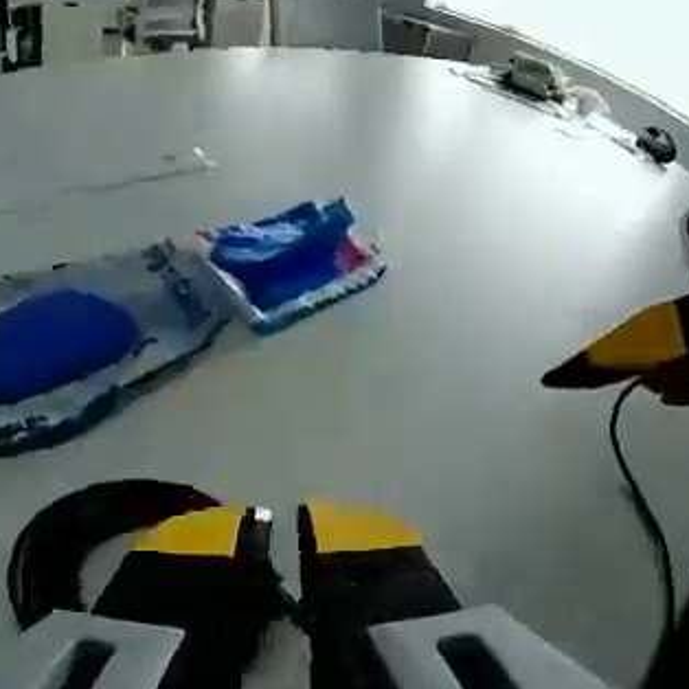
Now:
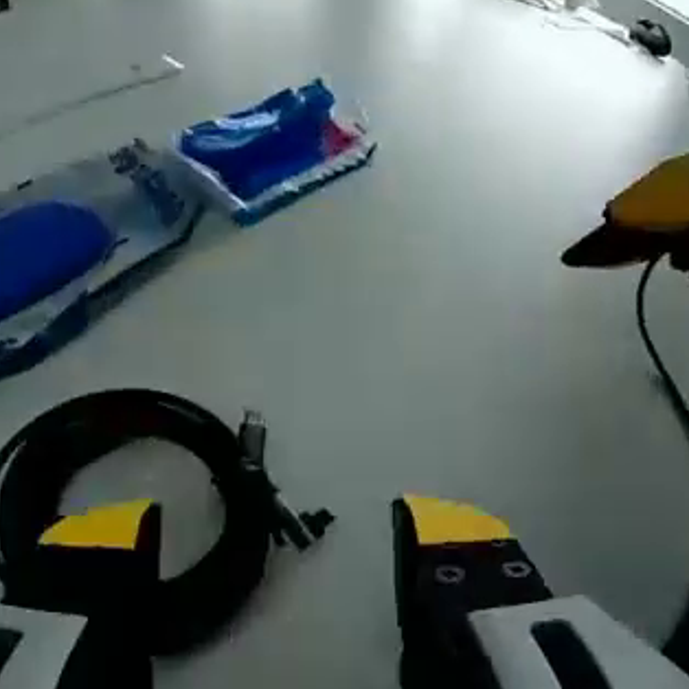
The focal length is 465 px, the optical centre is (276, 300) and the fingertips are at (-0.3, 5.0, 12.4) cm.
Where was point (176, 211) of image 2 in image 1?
[201, 317]
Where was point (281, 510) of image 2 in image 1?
[285, 596]
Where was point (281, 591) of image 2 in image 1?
[281, 658]
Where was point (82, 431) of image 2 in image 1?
[94, 515]
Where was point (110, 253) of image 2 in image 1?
[139, 349]
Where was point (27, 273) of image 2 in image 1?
[59, 356]
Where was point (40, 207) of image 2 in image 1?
[74, 294]
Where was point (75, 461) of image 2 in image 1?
[90, 540]
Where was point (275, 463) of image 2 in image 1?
[279, 553]
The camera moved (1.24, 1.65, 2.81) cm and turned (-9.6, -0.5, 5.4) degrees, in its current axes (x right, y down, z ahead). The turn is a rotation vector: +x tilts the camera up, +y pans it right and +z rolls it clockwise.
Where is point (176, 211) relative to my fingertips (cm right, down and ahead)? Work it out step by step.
Match in image 1: (201, 317)
Lens distortion: too large to triangulate
Estimated depth ≈ 24.5 cm
Right of the camera ≈ -5.4 cm
Down from the camera ≈ -4.8 cm
Offset = (right, down, depth) - fingertips = (-5.4, -4.8, 24.5) - (-0.3, 5.0, 12.4) = (-5.1, -9.8, 12.1) cm
If I closed now, would that point be between the fingertips? no
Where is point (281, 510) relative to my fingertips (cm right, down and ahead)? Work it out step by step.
Match in image 1: (285, 596)
Lens distortion: too large to triangulate
Estimated depth ≈ 16.0 cm
Right of the camera ≈ 0.2 cm
Down from the camera ≈ 7.8 cm
Offset = (right, down, depth) - fingertips = (0.2, 7.8, 16.0) - (-0.3, 5.0, 12.4) = (0.5, 2.8, 3.6) cm
If I closed now, would that point be between the fingertips? no
